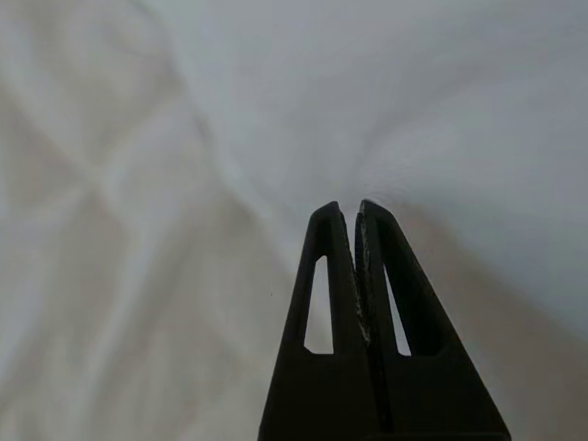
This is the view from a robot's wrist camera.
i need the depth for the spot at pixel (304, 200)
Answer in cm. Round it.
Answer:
Approximately 19 cm.
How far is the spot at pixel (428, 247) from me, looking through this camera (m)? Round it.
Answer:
Looks like 0.18 m.
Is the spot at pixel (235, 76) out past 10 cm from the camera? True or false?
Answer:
True
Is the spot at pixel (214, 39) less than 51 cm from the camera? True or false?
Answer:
True
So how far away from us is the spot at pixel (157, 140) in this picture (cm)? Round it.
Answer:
I'd estimate 20 cm.
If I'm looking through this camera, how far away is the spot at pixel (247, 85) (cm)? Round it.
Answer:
The spot at pixel (247, 85) sits about 21 cm away.
